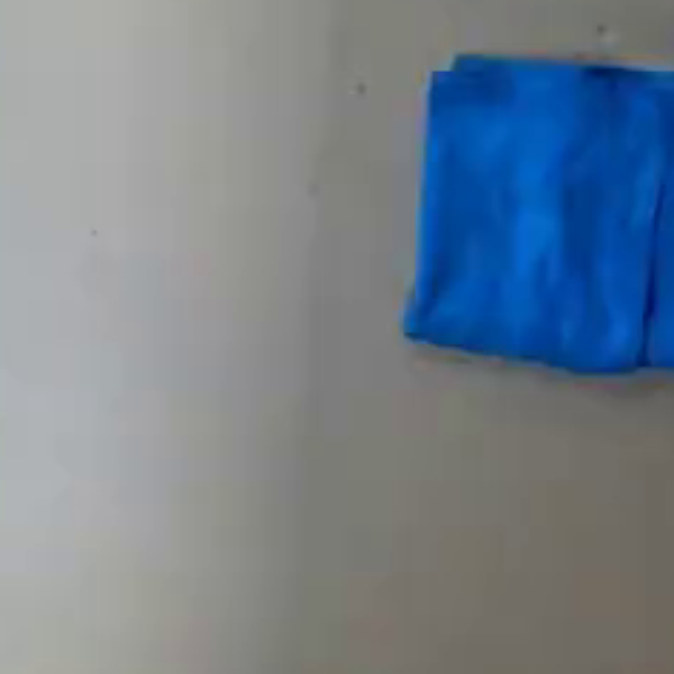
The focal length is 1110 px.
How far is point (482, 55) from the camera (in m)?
0.55
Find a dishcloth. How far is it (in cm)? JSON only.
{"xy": [595, 211], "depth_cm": 55.3}
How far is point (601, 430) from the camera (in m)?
0.57
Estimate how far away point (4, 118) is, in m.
0.56
